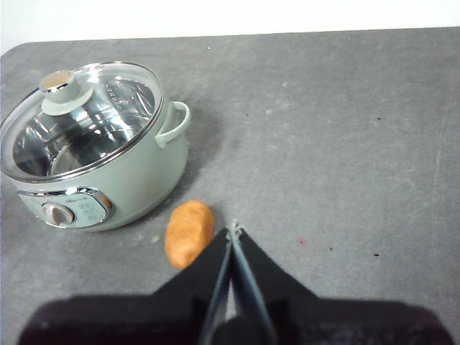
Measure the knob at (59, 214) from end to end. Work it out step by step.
Real size ≈ 3.8 cm
Edges: (43, 214), (74, 214)
Size in pixels = 74 - 43 = 31 px
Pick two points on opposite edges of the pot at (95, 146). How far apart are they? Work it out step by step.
Real size ≈ 24.0 cm
Edges: (31, 211), (159, 83)
Size in pixels = √((159 - 31)² + (211 - 83)²) = 181 px
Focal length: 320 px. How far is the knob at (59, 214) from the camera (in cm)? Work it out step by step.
Depth = focal length × real size / size in pixels = 320 × 3.8 / 31 = 39.2 cm
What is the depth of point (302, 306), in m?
0.056
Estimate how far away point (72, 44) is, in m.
0.899
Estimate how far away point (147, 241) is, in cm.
45.8
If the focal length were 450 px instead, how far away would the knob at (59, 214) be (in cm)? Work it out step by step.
Depth = focal length × real size / size in pixels = 450 × 3.8 / 31 = 55.2 cm
